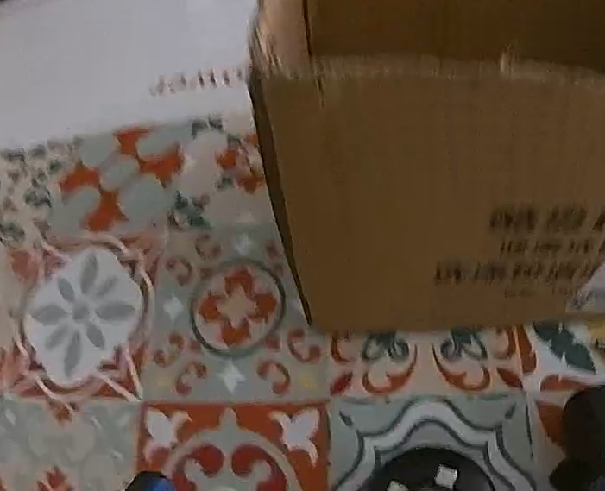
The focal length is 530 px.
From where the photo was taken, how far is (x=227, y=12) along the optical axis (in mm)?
433

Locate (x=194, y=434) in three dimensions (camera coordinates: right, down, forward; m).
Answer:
(-0.052, 0.086, 0.234)

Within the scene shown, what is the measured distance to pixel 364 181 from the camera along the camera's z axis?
15.6cm

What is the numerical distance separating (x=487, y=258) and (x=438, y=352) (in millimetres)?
72

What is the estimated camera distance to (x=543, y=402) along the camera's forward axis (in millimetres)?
219

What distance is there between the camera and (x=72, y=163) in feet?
1.148

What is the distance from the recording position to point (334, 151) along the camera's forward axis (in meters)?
0.146

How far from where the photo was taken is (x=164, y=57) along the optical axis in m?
0.406

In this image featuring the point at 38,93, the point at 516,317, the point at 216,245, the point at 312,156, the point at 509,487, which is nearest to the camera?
the point at 312,156

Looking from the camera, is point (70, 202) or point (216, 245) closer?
point (216, 245)

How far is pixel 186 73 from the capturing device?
0.387m

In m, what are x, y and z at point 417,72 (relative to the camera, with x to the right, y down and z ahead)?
(0.026, -0.042, 0.121)

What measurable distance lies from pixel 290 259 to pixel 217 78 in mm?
228

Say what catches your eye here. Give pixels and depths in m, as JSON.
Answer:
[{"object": "cardboard box", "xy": [527, 193], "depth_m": 0.154}]

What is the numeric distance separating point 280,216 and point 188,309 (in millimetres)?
117

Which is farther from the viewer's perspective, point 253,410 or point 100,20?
point 100,20

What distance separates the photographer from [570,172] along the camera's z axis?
144 millimetres

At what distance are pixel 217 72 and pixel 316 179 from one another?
0.858 ft
